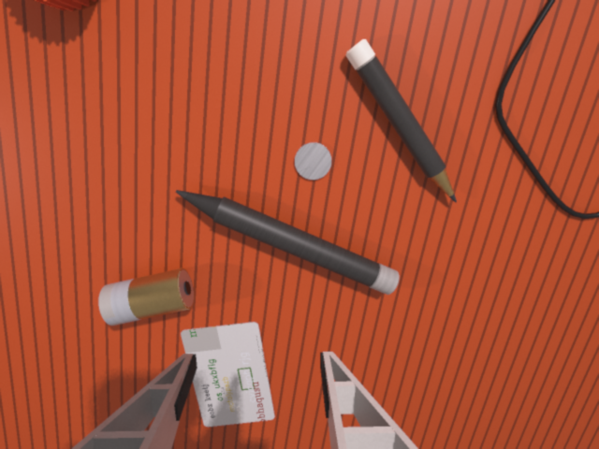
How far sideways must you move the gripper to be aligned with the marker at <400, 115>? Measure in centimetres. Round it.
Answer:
7 centimetres right
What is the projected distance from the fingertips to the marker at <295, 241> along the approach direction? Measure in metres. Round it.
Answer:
0.12 metres
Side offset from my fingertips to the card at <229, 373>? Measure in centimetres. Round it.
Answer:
3 centimetres left
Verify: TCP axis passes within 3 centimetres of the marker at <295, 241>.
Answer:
yes
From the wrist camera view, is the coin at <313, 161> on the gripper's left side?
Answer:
no
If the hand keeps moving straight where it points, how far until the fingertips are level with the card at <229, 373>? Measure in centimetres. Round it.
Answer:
13 centimetres
